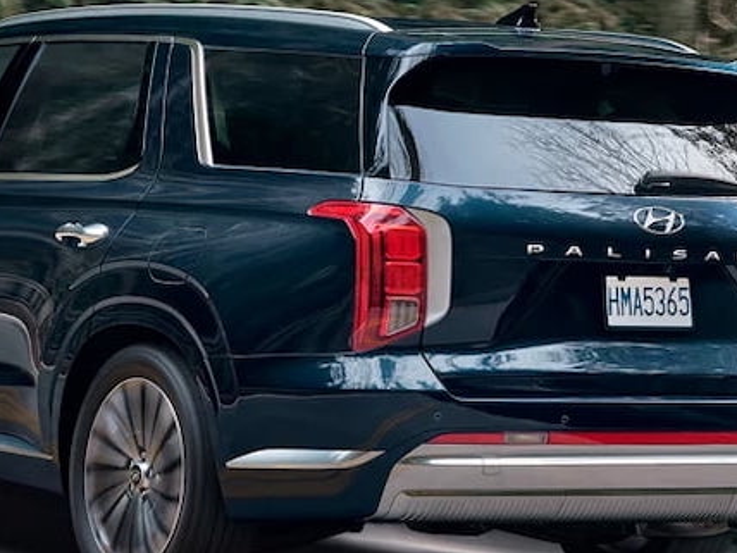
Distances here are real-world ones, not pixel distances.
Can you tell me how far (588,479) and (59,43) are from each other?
8.94ft

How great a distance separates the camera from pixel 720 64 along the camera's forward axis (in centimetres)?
806

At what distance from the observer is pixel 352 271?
7.36m

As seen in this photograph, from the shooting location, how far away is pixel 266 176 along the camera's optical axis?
7.83 m

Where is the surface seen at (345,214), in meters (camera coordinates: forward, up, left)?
(7.42, 0.18, 0.07)

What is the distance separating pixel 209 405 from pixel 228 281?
38cm

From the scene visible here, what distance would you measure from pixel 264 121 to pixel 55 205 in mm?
893

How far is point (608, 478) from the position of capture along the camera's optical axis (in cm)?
754

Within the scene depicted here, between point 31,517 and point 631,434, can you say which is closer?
point 631,434

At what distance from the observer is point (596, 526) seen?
7727 mm

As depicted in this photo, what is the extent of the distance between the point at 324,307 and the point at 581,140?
3.19ft

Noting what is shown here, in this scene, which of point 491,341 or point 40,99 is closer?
point 491,341

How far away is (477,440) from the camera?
24.2 feet

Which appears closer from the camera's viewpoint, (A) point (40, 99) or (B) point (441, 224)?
(B) point (441, 224)

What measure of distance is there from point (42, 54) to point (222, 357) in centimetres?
191

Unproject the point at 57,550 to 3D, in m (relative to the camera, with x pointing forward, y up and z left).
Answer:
(9.34, -1.01, 1.14)

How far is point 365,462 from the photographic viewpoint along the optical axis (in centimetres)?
736

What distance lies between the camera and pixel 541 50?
7.68 meters

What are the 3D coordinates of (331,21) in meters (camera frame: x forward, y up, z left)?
(8.04, 0.80, 0.12)

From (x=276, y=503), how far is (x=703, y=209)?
62.0 inches

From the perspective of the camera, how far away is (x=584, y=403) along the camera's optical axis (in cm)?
751
